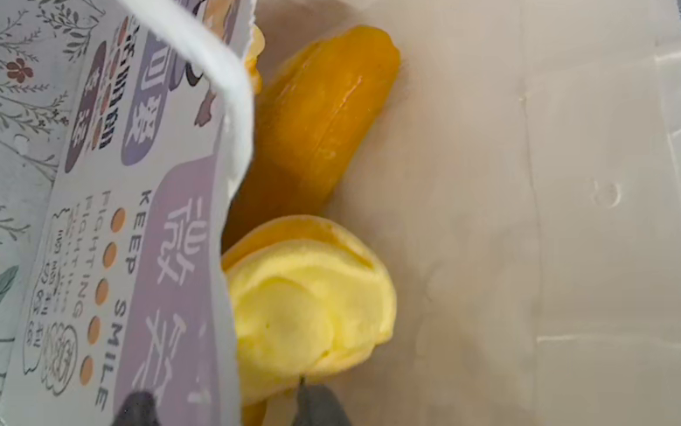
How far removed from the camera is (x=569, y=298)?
0.193 metres

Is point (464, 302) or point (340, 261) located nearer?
point (340, 261)

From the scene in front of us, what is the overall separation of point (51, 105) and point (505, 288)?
10.43 inches

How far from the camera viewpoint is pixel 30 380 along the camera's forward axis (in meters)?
0.267

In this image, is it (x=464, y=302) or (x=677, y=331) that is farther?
(x=464, y=302)

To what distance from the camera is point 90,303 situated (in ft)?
0.677

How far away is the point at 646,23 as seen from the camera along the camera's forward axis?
0.187 meters

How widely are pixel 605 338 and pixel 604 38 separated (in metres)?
0.084

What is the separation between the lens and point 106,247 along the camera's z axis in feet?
0.694

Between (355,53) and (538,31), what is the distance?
0.223 ft

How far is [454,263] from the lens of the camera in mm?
224

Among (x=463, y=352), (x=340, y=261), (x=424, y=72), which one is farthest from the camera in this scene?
(x=424, y=72)

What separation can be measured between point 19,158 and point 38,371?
11.8cm

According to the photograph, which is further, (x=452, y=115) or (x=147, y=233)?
(x=452, y=115)

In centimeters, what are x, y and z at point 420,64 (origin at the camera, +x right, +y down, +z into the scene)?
(3.1, -5.9, 24.6)

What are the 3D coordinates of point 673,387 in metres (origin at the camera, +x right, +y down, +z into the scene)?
(0.079, 0.037, 0.170)

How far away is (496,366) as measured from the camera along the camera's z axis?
205 mm

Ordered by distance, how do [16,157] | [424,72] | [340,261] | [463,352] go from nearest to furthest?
1. [340,261]
2. [463,352]
3. [424,72]
4. [16,157]

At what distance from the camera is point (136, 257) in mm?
188

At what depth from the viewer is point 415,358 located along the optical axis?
0.227m

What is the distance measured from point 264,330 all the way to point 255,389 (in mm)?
15

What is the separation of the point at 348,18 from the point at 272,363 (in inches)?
6.60

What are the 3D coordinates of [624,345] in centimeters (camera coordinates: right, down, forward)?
(7.2, 3.0, 18.0)
